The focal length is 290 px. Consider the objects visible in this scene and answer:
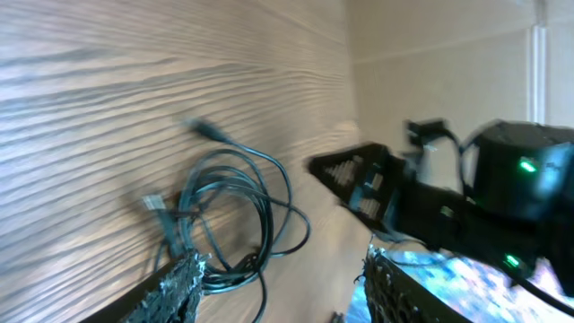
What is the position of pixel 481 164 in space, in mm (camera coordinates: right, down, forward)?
(151, 2, 226)

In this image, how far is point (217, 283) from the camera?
28.6 cm

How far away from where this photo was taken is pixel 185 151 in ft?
0.884

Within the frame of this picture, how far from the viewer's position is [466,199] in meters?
0.257

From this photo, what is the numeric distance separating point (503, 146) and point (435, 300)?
0.193 meters

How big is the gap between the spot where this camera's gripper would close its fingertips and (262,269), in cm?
27.6

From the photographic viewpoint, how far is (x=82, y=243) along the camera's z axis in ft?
0.613

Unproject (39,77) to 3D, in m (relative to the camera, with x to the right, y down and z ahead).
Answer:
(-0.148, -0.050, 0.172)

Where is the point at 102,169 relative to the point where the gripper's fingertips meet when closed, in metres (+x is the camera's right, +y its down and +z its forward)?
(-0.128, -0.029, 0.106)

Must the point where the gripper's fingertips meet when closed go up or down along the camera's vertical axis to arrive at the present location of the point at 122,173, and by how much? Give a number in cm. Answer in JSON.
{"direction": "up", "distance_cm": 2.5}

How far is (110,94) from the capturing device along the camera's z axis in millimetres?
210

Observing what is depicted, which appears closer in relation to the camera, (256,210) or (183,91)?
(183,91)

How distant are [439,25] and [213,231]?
2.516 feet

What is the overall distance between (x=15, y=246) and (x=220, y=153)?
18.1 cm

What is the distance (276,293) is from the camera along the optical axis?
399mm

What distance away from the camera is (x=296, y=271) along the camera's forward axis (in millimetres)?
456

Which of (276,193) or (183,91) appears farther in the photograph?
(276,193)

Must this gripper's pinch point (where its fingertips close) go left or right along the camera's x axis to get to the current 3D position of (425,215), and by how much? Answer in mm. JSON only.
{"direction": "right", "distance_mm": 127}

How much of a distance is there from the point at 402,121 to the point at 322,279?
51.4 cm

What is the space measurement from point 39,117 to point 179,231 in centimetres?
13.3

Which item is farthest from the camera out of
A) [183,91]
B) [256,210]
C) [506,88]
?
[506,88]

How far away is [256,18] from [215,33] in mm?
104

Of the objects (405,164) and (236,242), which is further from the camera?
(236,242)

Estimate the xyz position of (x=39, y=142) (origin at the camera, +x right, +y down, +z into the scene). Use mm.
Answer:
(-146, -12, 170)

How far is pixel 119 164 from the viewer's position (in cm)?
21.2

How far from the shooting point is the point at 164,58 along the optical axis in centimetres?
25.4

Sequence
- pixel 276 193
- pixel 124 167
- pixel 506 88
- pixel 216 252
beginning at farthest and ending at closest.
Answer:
pixel 506 88
pixel 276 193
pixel 216 252
pixel 124 167
